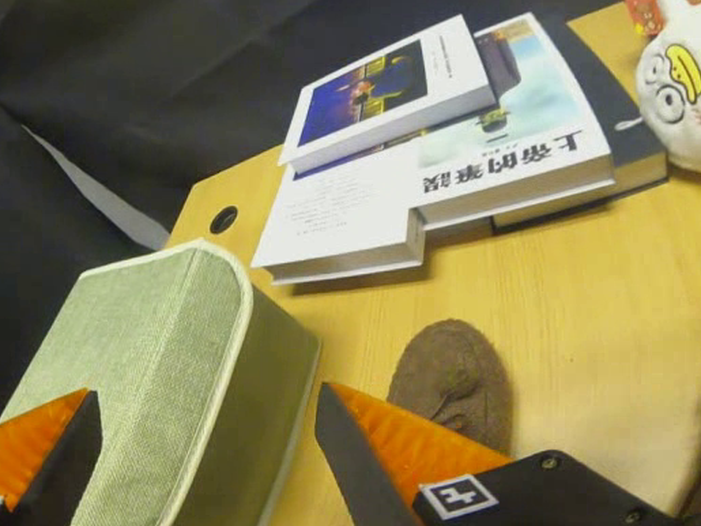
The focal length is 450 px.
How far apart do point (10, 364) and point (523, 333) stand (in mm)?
943

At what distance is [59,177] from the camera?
895 mm

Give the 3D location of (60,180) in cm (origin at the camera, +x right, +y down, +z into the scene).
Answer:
(-68.9, -22.3, 89.4)

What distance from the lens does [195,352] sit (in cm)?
28.0

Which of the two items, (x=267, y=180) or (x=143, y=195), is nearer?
(x=267, y=180)

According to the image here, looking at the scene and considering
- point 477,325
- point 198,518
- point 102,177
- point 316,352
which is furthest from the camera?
point 102,177

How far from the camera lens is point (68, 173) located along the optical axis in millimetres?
942

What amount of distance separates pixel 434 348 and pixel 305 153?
0.266 meters

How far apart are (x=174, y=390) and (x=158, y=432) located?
0.034 m

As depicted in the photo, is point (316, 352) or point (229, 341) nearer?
point (229, 341)

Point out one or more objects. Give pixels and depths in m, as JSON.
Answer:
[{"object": "box", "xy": [174, 404], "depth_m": 0.257}]

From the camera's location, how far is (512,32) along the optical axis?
417mm

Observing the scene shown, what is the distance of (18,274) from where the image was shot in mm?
774

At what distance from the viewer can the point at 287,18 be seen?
582 millimetres

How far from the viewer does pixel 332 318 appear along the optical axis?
1.419 ft

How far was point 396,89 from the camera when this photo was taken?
1.388 feet

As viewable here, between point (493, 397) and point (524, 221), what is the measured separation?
17.8cm

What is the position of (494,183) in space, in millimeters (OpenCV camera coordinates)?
(112, -64, 323)
